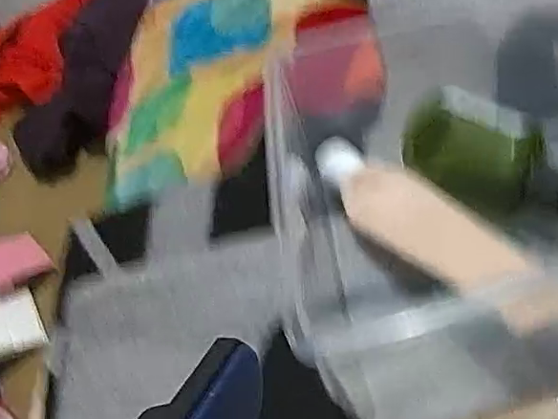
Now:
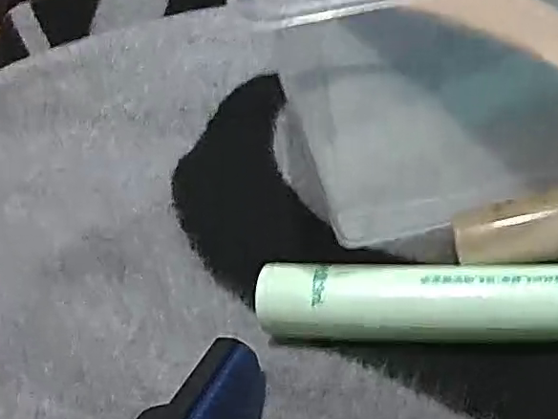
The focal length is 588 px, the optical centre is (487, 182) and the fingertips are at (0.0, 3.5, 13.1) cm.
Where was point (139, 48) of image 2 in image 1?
[196, 276]
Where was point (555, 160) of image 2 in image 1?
[524, 365]
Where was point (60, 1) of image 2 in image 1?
[117, 221]
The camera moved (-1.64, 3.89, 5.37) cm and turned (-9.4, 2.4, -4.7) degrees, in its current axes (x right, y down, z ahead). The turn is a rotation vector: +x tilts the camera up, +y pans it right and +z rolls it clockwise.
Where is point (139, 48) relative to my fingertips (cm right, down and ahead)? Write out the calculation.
Match in image 1: (196, 276)
Lens distortion: too large to triangulate
Estimated depth ≈ 17.6 cm
Right of the camera ≈ -12.2 cm
Down from the camera ≈ -4.7 cm
From the fingertips = (right, down, depth) − fingertips = (-12.2, -4.7, 17.6) − (0.0, 3.5, 13.1) = (-12.2, -8.2, 4.5) cm
Would the fingertips close on that exact spot? no
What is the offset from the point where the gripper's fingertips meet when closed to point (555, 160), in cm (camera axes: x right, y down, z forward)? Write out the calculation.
Match in image 1: (524, 365)
Lens distortion: too large to triangulate
Estimated depth ≈ 13.6 cm
Right of the camera = (x − centre x) × depth / focal length = (555 − 487) × 13.6 / 588 = 1.6 cm
Down from the camera = (y − centre y) × depth / focal length = (160 − 182) × 13.6 / 588 = -0.5 cm
From the fingertips = (right, down, depth) − fingertips = (1.6, -0.5, 13.6) − (0.0, 3.5, 13.1) = (1.6, -4.0, 0.5) cm
Would the fingertips close on that exact spot? no
